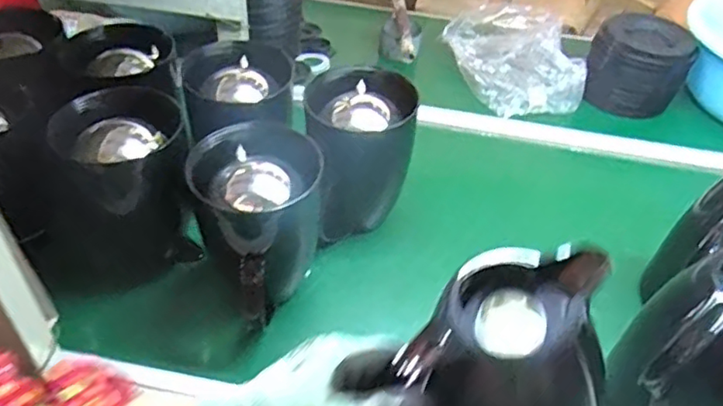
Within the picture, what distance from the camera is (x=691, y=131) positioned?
1070 mm

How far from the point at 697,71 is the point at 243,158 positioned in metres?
0.84

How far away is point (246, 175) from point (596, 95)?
0.68 metres

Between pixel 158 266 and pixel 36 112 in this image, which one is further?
pixel 158 266

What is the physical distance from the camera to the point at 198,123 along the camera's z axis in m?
0.70

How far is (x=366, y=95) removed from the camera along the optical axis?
0.71 m

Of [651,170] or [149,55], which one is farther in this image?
[651,170]

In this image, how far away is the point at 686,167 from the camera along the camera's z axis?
2.932 feet

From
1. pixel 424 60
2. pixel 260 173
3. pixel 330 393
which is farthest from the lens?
pixel 424 60

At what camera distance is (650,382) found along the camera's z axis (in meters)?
0.50

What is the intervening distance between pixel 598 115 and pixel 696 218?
495 millimetres

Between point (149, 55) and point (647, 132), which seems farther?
point (647, 132)

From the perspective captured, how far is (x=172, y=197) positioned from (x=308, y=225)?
0.605 ft

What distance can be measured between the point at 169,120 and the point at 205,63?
0.10m

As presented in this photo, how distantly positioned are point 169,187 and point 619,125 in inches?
32.21

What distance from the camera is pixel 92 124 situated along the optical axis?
637mm

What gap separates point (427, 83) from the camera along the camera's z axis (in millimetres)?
1238

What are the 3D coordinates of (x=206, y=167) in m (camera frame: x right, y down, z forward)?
(-0.162, -0.037, 0.631)

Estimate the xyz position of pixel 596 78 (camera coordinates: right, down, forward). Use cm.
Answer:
(39.7, -21.0, 101.4)

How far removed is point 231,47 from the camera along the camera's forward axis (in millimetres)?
743

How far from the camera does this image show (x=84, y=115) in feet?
2.09

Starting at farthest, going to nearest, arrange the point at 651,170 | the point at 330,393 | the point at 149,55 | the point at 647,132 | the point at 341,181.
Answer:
the point at 647,132 > the point at 651,170 > the point at 149,55 > the point at 341,181 > the point at 330,393

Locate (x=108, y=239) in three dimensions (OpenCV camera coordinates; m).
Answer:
(-0.305, 0.044, 0.726)
